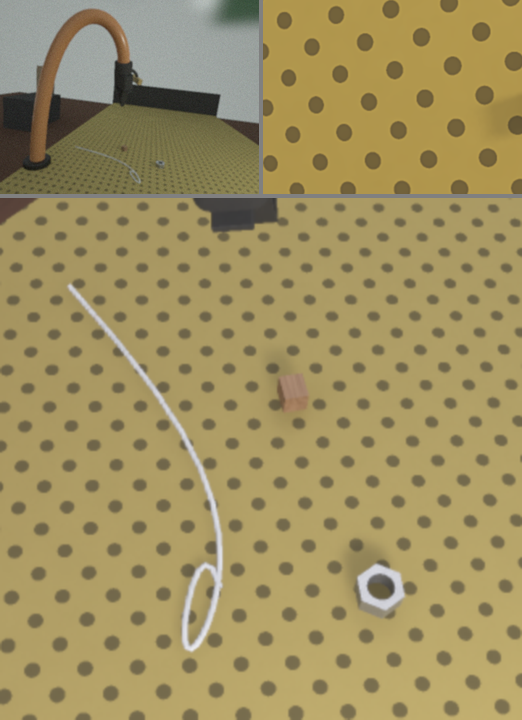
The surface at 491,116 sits 32.1 centimeters from the camera.
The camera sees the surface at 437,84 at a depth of 33.3 centimeters.
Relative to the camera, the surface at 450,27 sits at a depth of 33.0 centimeters.
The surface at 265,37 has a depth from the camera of 37.7 centimeters.
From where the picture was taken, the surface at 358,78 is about 35.2 centimeters away.
